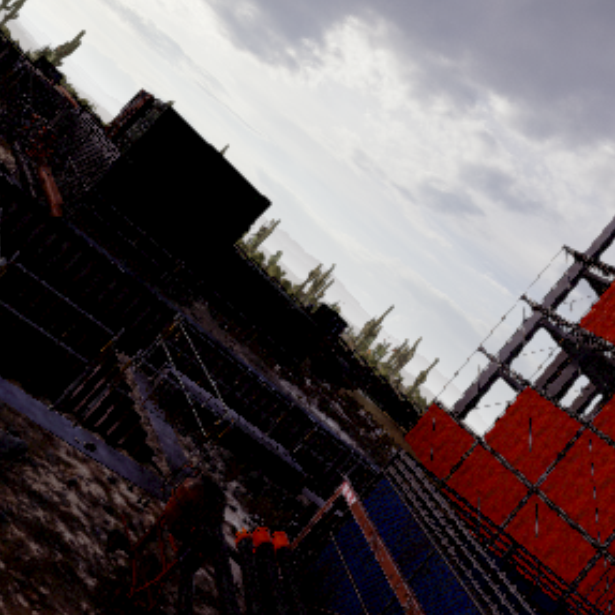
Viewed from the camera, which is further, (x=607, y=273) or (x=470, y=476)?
(x=607, y=273)

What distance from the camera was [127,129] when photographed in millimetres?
27321

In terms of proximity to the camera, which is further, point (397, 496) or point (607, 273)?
point (607, 273)

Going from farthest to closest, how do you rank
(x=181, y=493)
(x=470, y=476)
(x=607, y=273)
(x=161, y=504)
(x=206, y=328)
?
1. (x=607, y=273)
2. (x=470, y=476)
3. (x=206, y=328)
4. (x=161, y=504)
5. (x=181, y=493)

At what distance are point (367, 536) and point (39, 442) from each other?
13.7ft

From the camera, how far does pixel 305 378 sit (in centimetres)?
3403

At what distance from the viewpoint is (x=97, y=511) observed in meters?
8.42

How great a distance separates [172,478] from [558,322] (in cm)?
3503

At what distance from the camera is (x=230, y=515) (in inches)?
470

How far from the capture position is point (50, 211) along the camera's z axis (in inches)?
777

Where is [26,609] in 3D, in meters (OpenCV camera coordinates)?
(-2.35, 2.42, 6.17)

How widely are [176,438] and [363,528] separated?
4.47 metres

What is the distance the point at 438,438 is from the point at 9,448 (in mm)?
35418

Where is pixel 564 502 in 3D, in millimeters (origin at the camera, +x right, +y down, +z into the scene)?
(11661, 8450, 34938)

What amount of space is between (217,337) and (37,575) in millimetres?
19600

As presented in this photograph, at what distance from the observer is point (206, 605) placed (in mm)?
8864

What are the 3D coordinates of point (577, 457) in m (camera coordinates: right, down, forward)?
(12.62, 6.61, 35.55)

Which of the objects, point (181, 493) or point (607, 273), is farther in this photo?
point (607, 273)

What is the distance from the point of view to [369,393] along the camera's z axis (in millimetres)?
46559

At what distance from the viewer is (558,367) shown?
150 feet

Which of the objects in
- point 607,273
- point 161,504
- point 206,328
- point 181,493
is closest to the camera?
point 181,493

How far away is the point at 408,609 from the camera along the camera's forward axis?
8014mm

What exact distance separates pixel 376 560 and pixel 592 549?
1065 inches
